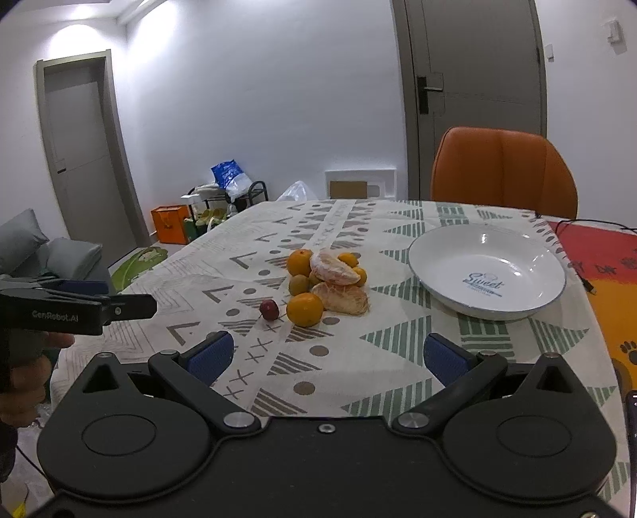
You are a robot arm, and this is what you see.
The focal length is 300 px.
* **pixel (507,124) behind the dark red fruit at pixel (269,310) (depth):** 1.05 m.
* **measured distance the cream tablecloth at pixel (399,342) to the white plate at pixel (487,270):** 0.18 m.
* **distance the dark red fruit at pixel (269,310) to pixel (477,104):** 1.72 m.
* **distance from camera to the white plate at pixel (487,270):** 0.36 m.
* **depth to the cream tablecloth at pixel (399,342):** 0.28 m.
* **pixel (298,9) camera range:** 1.38 m.
